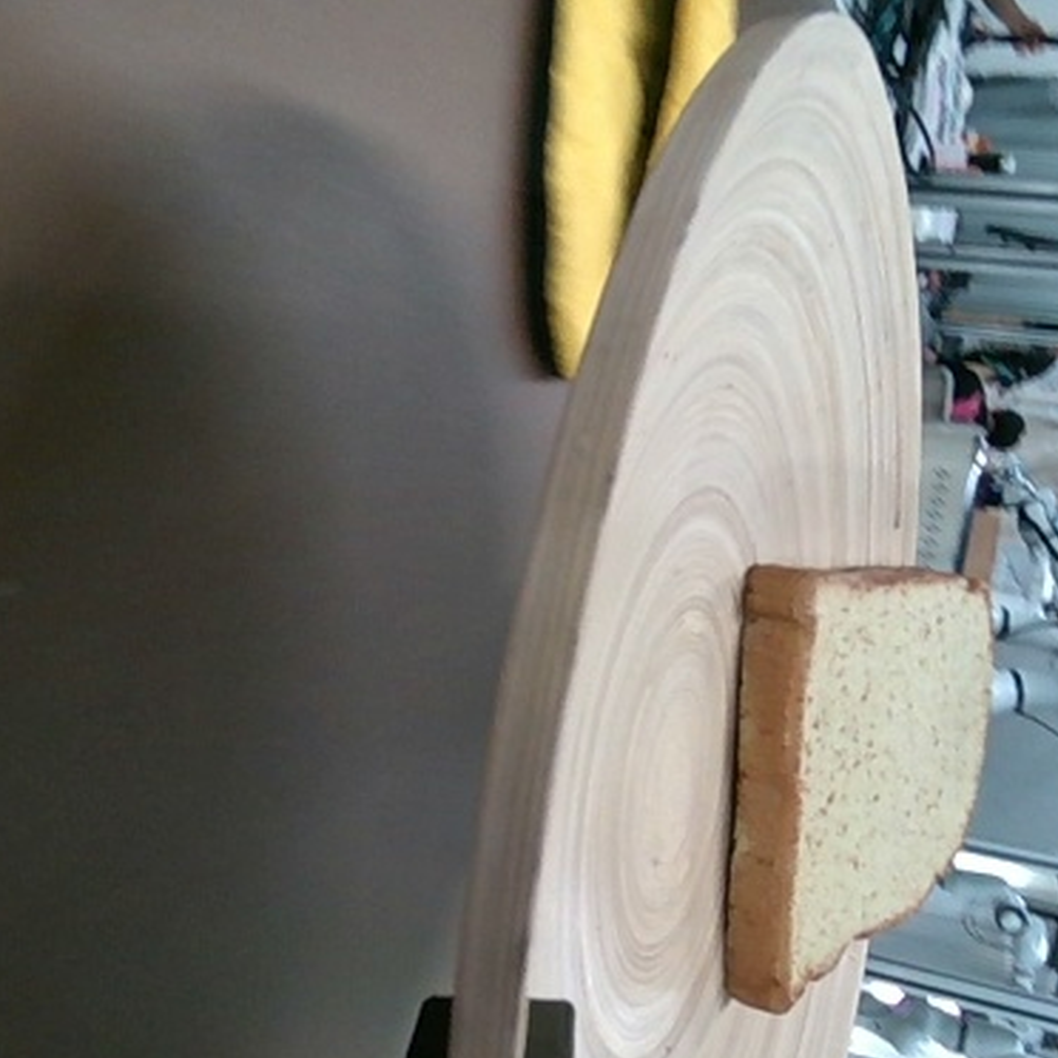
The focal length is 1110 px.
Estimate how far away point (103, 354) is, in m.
0.20
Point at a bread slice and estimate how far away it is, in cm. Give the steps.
Location: (868, 661)
Edges: (851, 941), (871, 569)
Size in the image = √((871 - 851)² + (941 - 569)²) = 373 px
True size ≈ 8.9 cm
Depth = focal length · true size / size in the image = 1110 · 8.9 / 373 = 26.5 cm
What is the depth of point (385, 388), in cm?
29.5
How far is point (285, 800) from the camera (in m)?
0.28
